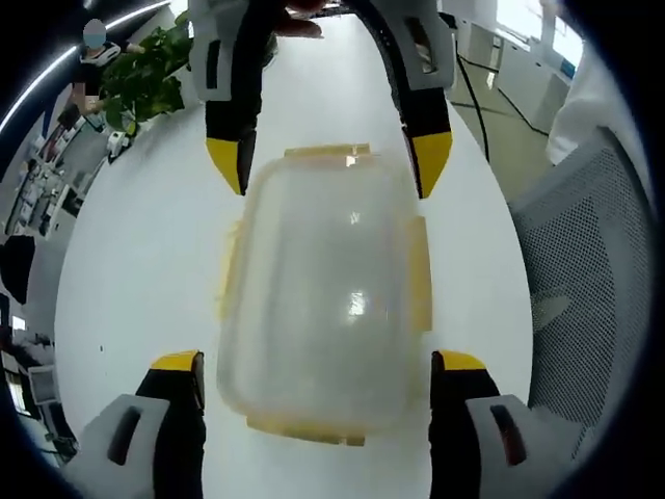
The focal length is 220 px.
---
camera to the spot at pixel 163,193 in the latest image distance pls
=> 11.1 in
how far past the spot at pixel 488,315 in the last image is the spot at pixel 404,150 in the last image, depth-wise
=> 3.1 in
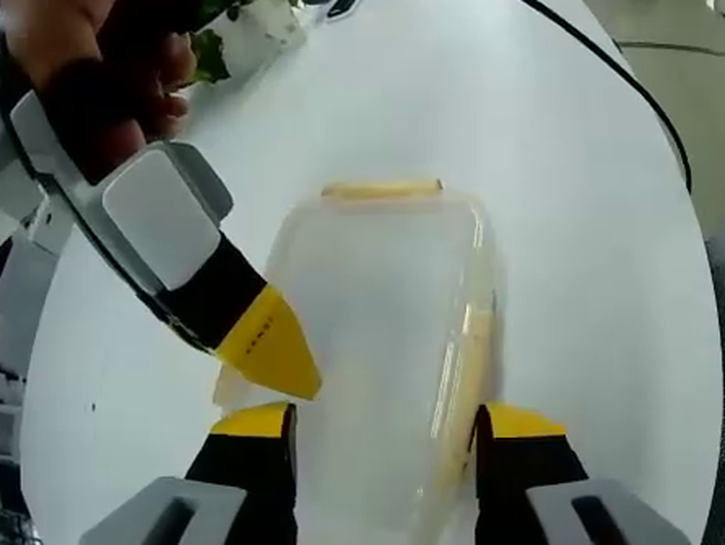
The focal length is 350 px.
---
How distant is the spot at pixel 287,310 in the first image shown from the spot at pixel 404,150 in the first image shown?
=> 8.3 in
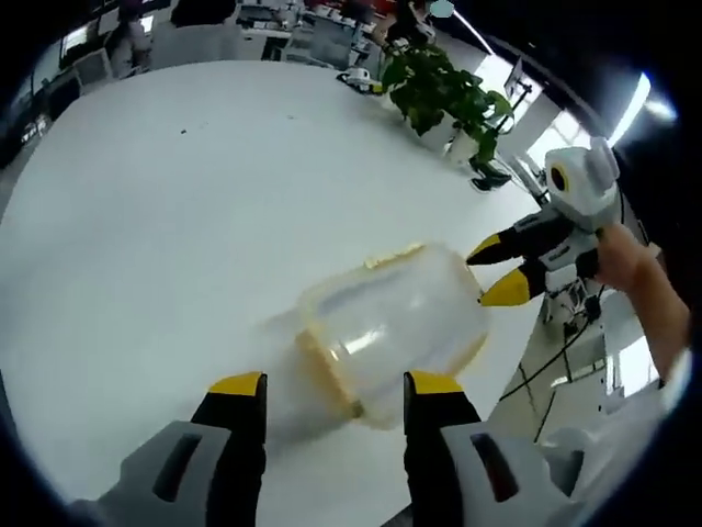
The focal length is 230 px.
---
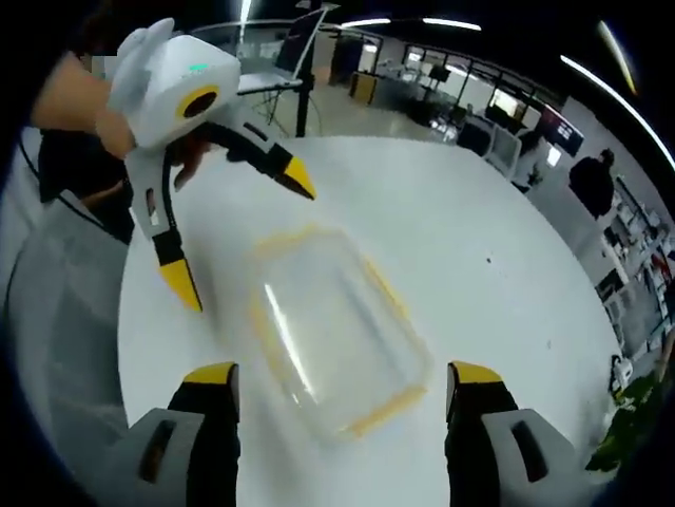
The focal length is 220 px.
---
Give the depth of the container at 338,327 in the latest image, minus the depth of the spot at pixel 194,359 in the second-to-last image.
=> 3.4 in
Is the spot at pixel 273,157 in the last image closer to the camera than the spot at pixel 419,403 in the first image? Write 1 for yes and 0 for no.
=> 0
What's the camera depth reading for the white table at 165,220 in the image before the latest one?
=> 7.5 in
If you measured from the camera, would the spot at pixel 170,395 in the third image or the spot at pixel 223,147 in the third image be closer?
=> the spot at pixel 170,395 in the third image
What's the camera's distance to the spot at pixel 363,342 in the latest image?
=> 8.9 in
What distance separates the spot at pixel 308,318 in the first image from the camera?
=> 6.9 in
